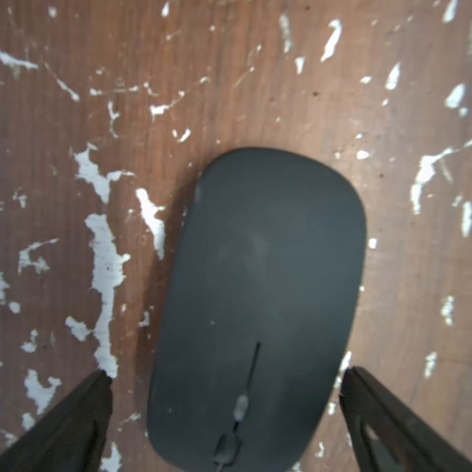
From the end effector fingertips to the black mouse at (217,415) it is 1.5 centimeters.
